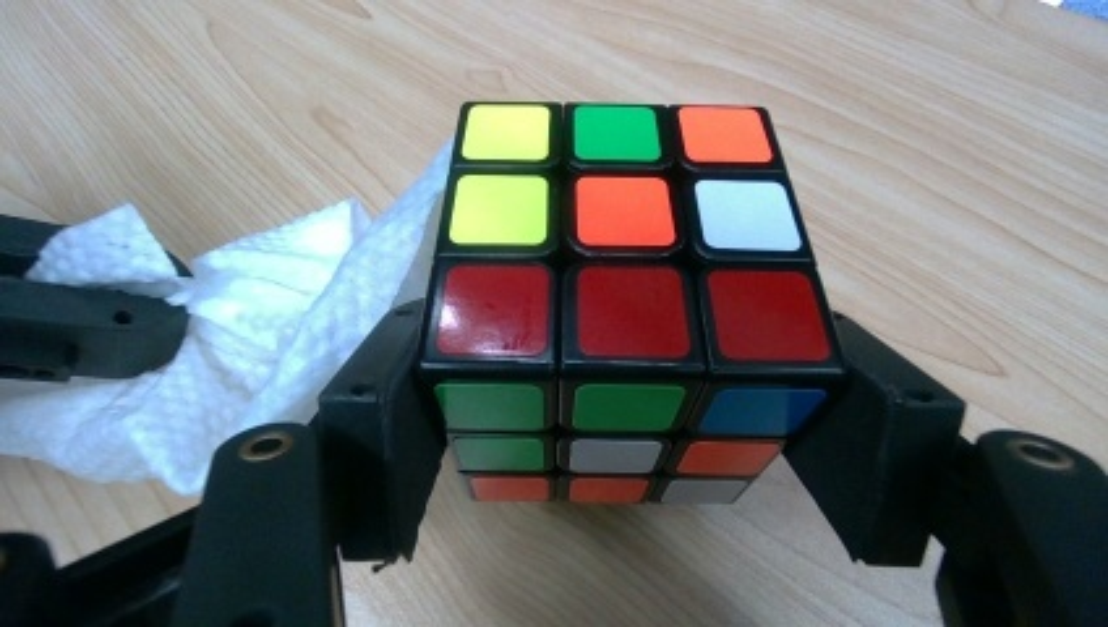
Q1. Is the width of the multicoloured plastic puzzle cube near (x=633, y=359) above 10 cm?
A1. No

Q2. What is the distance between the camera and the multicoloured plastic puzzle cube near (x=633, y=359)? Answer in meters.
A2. 0.065 m

